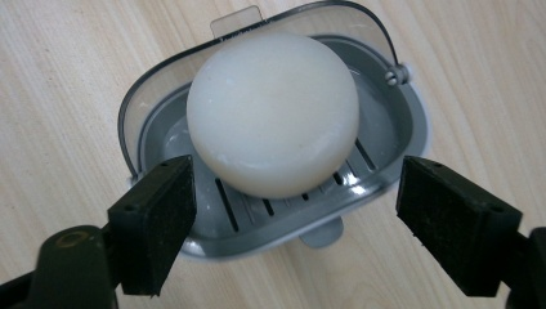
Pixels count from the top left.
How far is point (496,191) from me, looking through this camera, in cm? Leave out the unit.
18.6
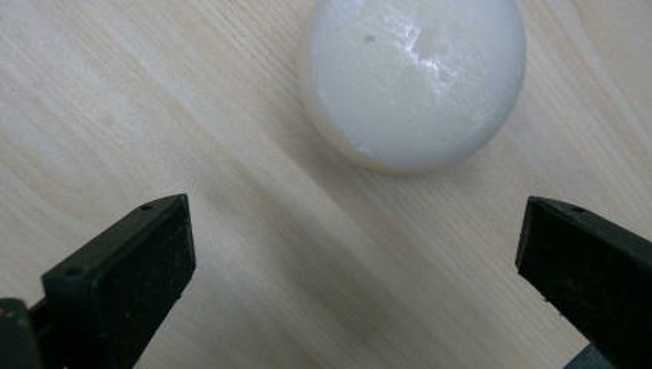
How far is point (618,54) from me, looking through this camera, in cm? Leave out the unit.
13.0
